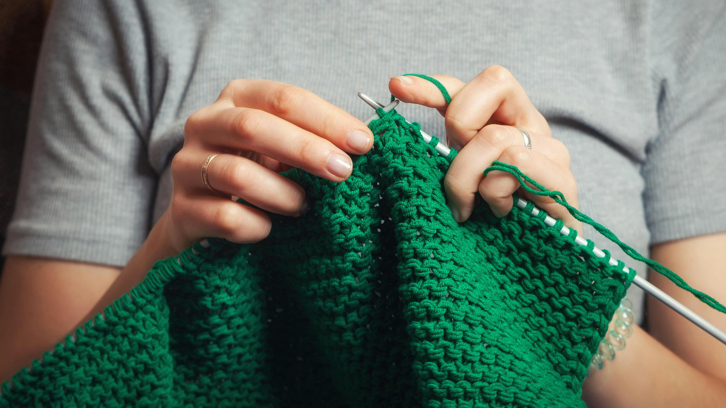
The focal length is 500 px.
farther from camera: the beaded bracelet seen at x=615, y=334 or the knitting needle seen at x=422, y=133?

The beaded bracelet.

